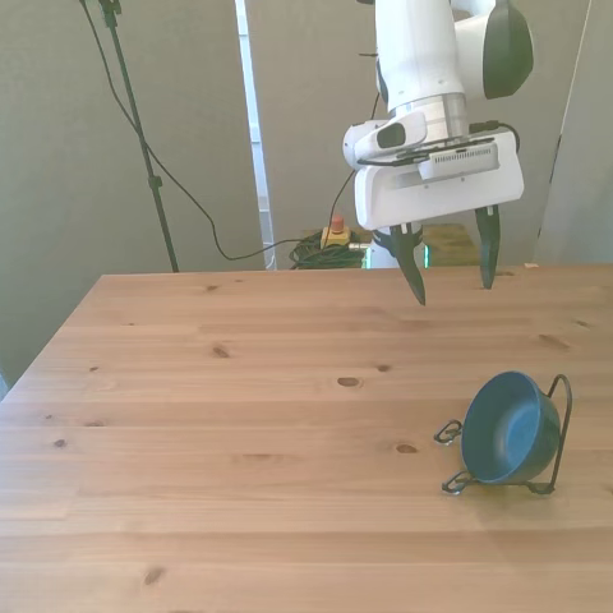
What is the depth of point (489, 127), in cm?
58.7
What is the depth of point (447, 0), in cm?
53.4
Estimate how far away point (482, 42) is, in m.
0.58
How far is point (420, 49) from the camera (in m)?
0.52
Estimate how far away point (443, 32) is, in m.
0.52
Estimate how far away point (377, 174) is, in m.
0.55
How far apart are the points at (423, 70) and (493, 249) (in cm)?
21.8
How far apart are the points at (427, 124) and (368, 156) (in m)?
0.07
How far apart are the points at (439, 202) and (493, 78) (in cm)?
16.5
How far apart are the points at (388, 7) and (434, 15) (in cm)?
4.9
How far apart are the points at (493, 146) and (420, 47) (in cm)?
13.8
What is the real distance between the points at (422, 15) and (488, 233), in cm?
24.5
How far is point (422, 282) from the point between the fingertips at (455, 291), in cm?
5.0
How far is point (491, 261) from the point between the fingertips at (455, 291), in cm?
5.5
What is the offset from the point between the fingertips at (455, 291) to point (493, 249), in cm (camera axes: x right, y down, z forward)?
4.3, -5.0, -1.1
